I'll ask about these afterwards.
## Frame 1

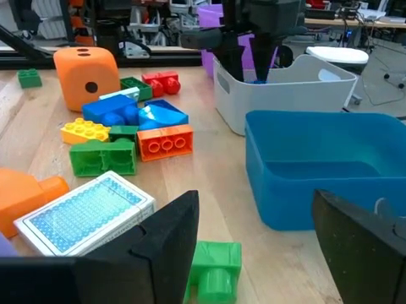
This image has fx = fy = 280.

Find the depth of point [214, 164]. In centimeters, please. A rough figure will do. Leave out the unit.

33

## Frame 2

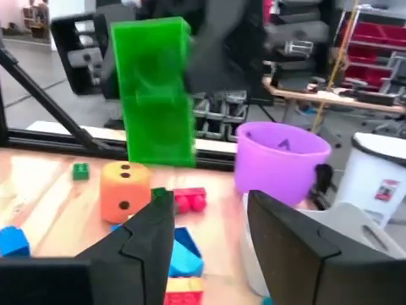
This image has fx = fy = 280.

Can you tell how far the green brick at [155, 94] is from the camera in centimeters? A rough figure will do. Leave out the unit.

13

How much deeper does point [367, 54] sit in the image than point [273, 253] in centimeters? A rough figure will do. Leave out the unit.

394

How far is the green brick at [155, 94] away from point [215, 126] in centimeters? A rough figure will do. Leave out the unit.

225

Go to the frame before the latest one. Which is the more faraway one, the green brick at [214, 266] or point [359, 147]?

point [359, 147]

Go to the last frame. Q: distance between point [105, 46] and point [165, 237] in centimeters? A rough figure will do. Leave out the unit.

15

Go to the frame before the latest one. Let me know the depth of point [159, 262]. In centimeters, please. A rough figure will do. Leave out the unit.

6

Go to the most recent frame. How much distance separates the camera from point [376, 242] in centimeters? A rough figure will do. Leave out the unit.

40

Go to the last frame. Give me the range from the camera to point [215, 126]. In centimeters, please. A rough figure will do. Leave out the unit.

237

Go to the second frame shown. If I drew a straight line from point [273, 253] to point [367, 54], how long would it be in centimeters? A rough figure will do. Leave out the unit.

478

